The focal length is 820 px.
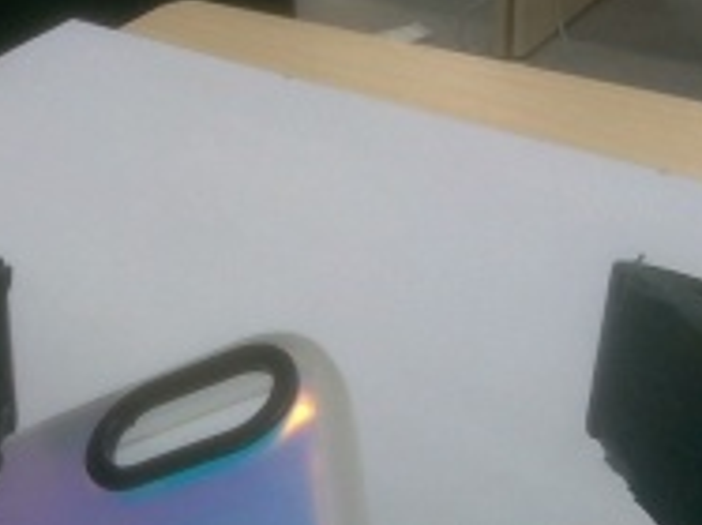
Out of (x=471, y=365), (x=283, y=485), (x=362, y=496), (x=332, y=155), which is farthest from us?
(x=332, y=155)

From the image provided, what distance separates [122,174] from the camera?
0.388 metres

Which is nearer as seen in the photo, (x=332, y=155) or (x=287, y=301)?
(x=287, y=301)

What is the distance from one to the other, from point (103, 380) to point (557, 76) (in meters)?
0.308

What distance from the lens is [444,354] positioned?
286 mm

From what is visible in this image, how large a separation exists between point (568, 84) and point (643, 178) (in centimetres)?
12.0

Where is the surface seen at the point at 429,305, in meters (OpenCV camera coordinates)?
(0.027, 0.016, 0.305)

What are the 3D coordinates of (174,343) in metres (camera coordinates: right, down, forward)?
(-0.066, 0.030, 0.297)

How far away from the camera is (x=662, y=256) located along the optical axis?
31.8 cm

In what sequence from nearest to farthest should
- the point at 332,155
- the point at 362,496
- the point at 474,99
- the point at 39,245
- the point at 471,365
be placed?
the point at 362,496 → the point at 471,365 → the point at 39,245 → the point at 332,155 → the point at 474,99

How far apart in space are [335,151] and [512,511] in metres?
0.202

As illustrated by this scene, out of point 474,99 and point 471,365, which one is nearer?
point 471,365

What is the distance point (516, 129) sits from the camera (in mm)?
429

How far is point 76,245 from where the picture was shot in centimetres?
34.7

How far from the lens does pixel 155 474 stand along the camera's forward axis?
0.339ft

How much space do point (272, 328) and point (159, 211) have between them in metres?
0.097

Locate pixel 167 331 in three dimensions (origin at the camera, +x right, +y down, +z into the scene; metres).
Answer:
(-0.070, 0.026, 0.302)

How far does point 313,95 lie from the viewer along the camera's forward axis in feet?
1.416

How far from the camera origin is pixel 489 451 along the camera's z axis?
0.254m

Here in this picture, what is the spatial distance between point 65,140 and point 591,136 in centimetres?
26.6

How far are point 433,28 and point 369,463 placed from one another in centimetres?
183.4

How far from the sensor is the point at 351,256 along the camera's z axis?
1.080 feet

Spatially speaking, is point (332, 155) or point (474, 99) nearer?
point (332, 155)
